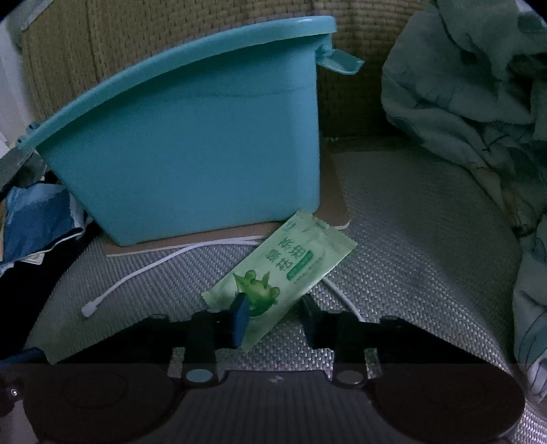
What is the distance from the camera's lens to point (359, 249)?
18.2cm

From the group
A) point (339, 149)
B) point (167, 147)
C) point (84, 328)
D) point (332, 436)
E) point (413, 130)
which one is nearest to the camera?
point (332, 436)

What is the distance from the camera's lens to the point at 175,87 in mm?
116

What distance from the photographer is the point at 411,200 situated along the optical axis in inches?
7.80

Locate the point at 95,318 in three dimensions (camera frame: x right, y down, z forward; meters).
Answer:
(-0.160, 0.069, 0.181)

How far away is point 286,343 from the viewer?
0.481 feet

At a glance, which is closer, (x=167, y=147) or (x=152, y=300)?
(x=167, y=147)

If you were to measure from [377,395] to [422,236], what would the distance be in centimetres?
15.9

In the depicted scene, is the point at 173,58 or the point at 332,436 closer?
the point at 332,436

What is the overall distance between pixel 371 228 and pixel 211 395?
6.91 inches

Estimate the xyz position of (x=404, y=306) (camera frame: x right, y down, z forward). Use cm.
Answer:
(8.4, 4.1, 14.4)

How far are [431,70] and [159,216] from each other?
0.931ft

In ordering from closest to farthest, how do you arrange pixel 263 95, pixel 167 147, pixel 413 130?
pixel 263 95 → pixel 167 147 → pixel 413 130

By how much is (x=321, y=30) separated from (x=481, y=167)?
182 millimetres

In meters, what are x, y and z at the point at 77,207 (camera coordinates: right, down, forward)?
(-0.238, -0.042, 0.240)

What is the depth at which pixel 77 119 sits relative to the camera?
4.57 inches

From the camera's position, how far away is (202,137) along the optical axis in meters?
0.146

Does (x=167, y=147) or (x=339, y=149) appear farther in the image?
(x=339, y=149)

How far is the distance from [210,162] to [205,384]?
143mm

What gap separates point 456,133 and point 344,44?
0.187 metres

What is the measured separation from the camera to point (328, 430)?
0.039m

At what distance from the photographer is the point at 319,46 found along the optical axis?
116 mm

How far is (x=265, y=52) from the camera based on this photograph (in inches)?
4.13
